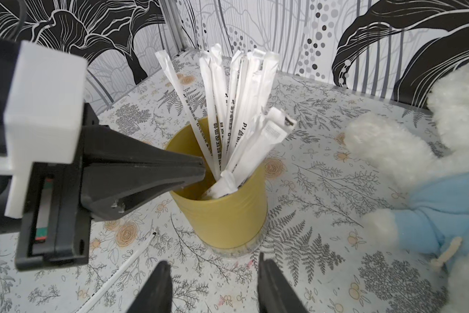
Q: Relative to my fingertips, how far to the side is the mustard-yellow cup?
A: 0.4 inches to the right, approximately.
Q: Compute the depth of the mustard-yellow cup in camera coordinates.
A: The camera is 9.9 inches from the mustard-yellow cup.
